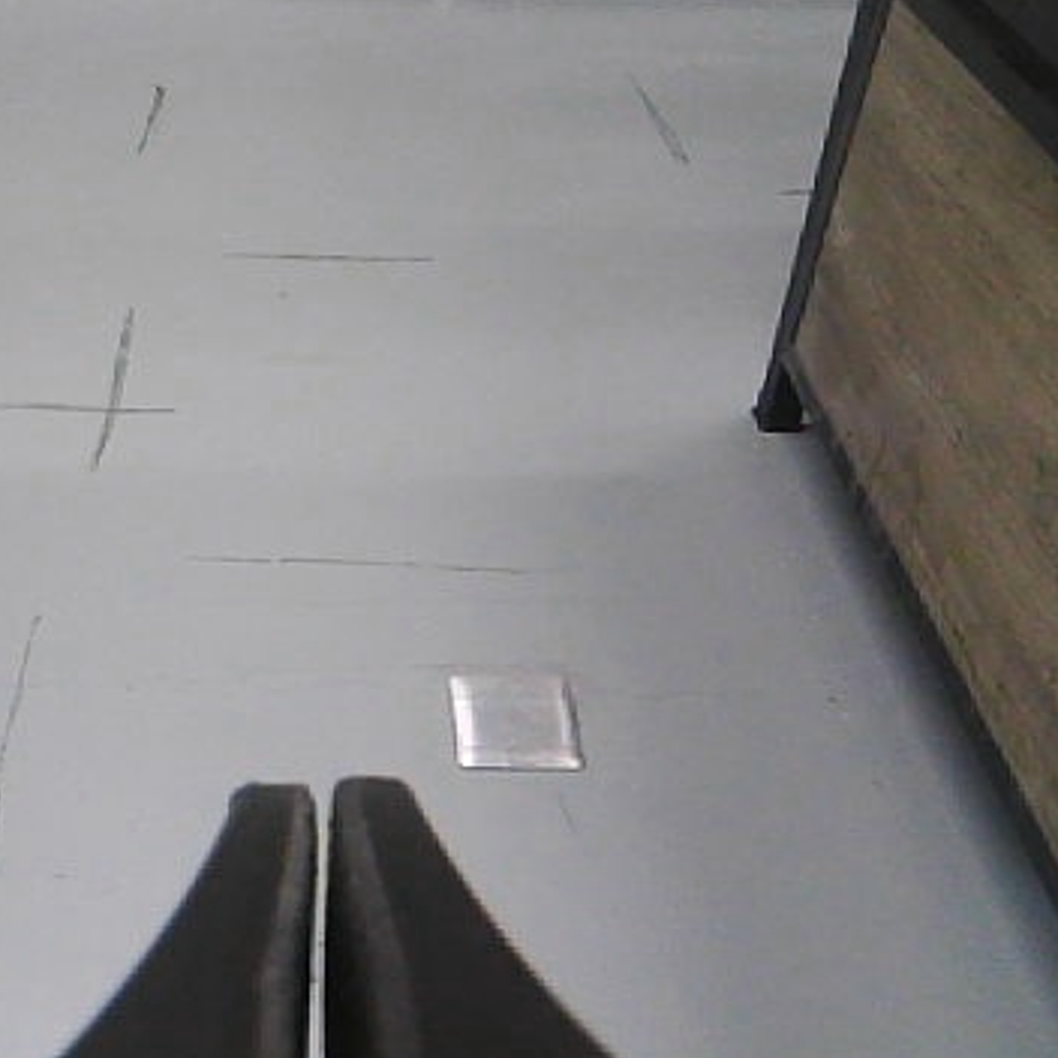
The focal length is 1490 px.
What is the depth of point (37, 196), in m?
2.312
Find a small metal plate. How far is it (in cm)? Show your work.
Pixel: (515, 722)
Opposite edges: (452, 722), (575, 722)
Size in pixels = 575 - 452 = 123 px
Actual size ~ 11.7 cm
Depth = focal length * actual size / size in pixels = 1490 * 11.7 / 123 = 141.7 cm
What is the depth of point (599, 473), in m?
1.737
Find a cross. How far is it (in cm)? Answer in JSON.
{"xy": [109, 407], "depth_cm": 183.7}
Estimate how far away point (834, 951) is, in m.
1.215
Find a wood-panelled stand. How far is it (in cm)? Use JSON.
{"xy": [1044, 482], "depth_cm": 116.4}
